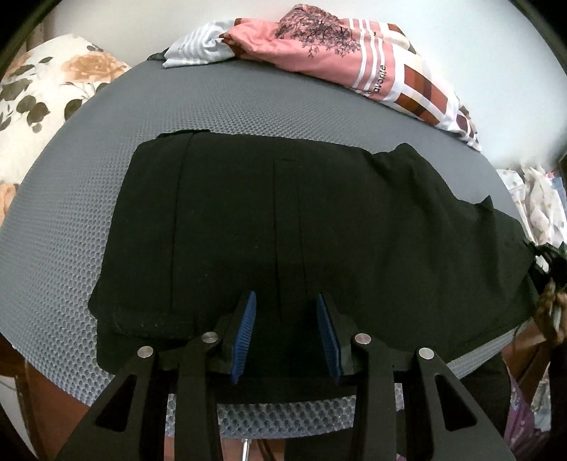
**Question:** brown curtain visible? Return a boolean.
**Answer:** False

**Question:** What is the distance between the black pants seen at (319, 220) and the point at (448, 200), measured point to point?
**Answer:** Estimated: 16.7 centimetres.

